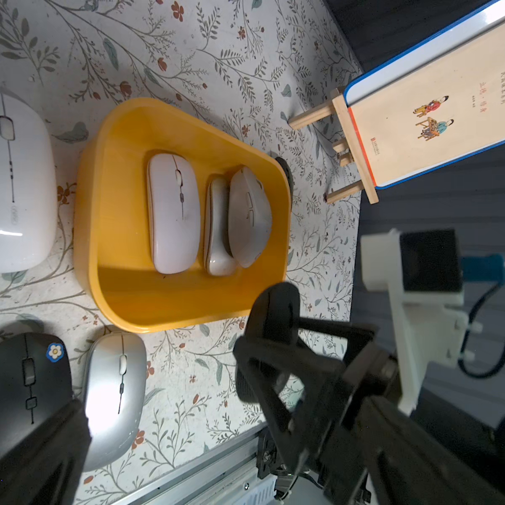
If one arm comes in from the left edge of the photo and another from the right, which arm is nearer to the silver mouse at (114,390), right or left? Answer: Left.
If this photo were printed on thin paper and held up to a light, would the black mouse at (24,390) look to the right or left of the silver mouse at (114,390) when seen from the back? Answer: Right.
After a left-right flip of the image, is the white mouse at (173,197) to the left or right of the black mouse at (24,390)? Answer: Left.
